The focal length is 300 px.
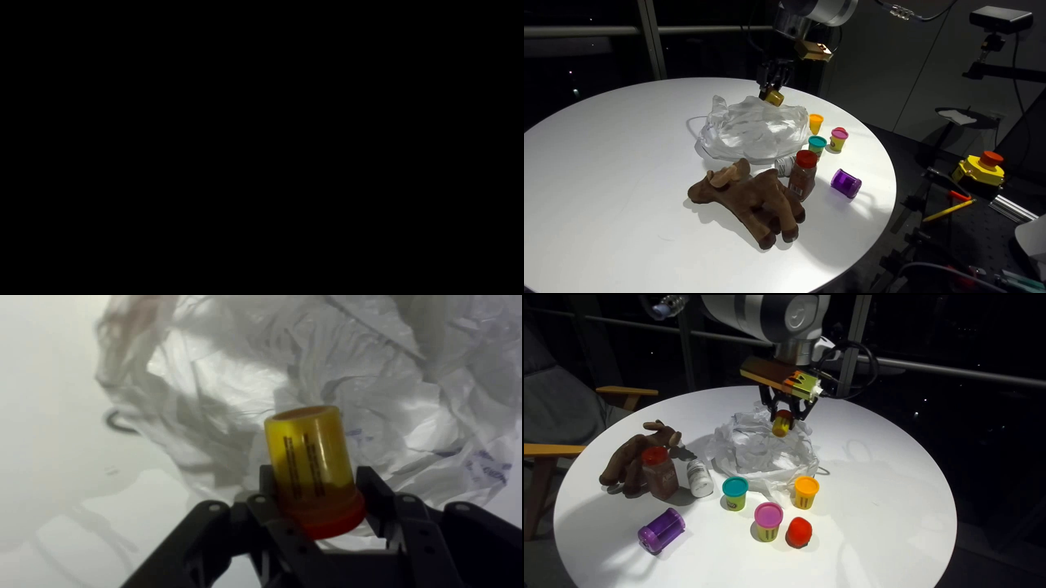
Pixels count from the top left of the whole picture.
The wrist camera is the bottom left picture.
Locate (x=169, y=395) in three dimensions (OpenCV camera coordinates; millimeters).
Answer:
(-69, -36, 224)

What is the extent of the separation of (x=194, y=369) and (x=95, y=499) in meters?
0.161

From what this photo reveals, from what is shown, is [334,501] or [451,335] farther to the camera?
[451,335]

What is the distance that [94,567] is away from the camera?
32.1 centimetres

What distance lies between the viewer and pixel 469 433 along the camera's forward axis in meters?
0.266

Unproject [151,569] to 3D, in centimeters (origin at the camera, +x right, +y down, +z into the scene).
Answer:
(-3.2, 3.6, 8.6)

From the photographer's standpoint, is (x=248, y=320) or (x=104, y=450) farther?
(x=104, y=450)

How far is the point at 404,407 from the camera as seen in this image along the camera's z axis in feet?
0.896

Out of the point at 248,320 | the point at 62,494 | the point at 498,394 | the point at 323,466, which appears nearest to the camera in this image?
the point at 323,466

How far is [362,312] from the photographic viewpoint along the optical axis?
0.731ft

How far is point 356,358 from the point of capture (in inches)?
9.59

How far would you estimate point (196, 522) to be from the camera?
4.25 inches

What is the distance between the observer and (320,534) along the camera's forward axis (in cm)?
12.7

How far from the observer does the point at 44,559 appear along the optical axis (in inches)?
12.01

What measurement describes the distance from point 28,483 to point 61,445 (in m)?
0.052

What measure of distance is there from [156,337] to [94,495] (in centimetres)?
16.3

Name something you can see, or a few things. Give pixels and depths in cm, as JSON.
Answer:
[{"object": "red lid", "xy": [338, 523], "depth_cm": 12.7}]

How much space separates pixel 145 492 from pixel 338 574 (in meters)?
0.246
